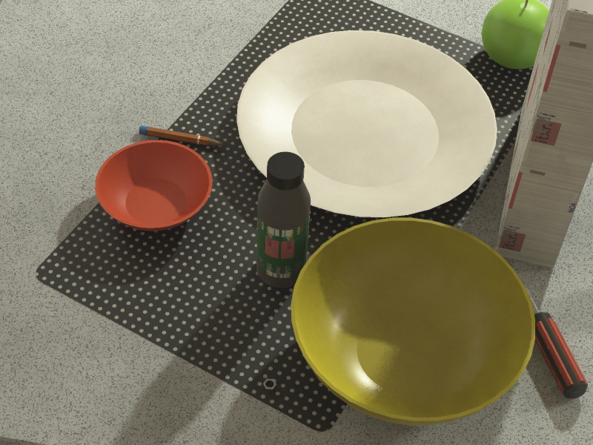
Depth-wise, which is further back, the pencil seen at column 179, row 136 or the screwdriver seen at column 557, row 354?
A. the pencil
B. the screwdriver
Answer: A
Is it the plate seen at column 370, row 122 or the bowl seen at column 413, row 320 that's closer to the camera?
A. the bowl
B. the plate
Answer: A
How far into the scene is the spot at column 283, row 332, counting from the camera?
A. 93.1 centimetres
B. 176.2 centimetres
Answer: A
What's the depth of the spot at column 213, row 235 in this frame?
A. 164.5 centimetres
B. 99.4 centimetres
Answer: B
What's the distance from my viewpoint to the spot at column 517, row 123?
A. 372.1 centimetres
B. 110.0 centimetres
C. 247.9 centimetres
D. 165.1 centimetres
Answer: B
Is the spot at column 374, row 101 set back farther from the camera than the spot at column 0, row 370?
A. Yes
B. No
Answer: A
